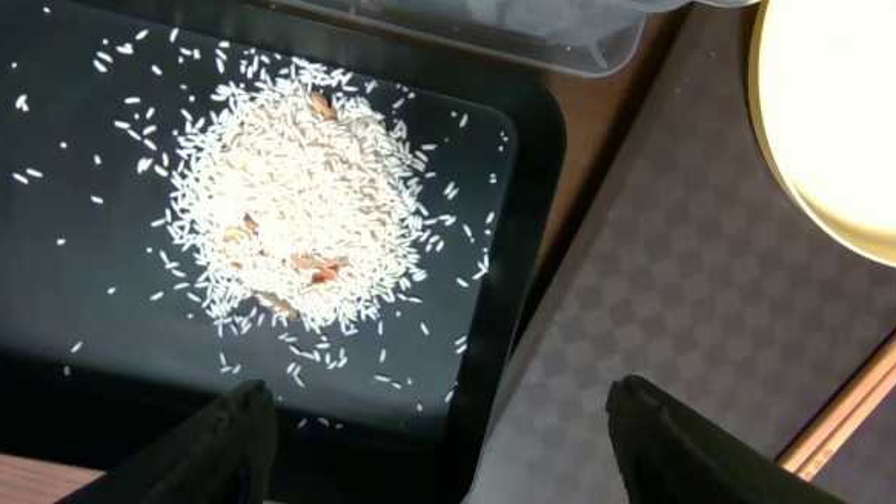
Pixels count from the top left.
Q: How much left-right adjustment before the fingers are lined up with the shallow black rectangular tray at x=77, y=420? Round it.
A: Left 16 centimetres
Q: What depth would a depth sensor at the camera report for the shallow black rectangular tray at x=77, y=420? Round it.
A: About 22 centimetres
